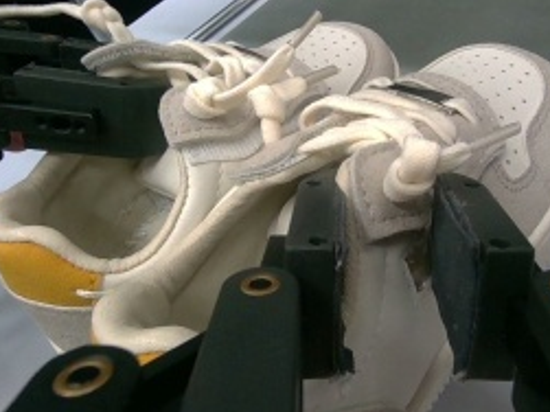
Prompt: Give me the range from the camera to the spot at pixel [228, 303]. (Unit: cm)
Response: approx. 6.6 cm

Prompt: Estimate how far from the lens the spot at pixel [228, 176] is. (Unit: cm)
Response: approx. 11.6 cm

Prompt: Which has the larger depth value, the spot at pixel [259, 110] or the spot at pixel [281, 266]?
Response: the spot at pixel [259, 110]

Prompt: Ranking the spot at pixel [279, 66] and the spot at pixel [509, 20] by distance from the camera, which comes out farther?
Response: the spot at pixel [509, 20]

Prompt: Estimate how far the spot at pixel [281, 266] lies from the spot at pixel [259, 110] in the physical scene. (Unit: cm)
Response: approx. 5.4 cm

